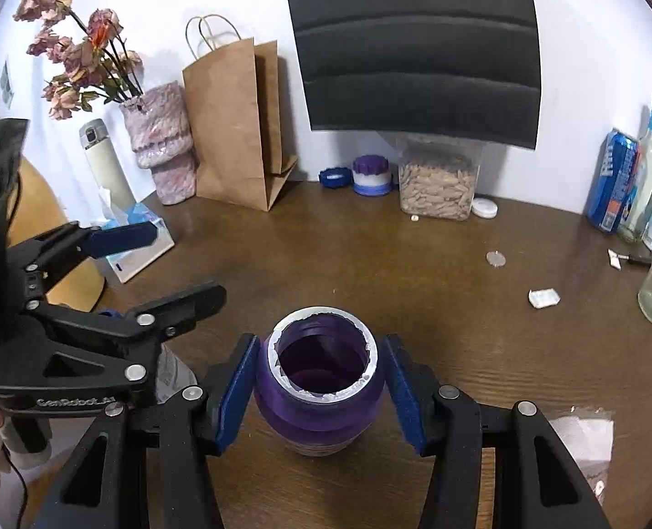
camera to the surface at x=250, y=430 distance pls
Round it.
7 inches

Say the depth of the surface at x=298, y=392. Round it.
3 inches

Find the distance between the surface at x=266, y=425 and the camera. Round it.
7 inches

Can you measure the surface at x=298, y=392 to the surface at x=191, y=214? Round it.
18 inches

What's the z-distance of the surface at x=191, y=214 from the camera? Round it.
18 inches

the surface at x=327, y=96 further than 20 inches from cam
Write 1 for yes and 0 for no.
0

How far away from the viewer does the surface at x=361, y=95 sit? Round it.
10 inches

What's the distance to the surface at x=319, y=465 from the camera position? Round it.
6 inches

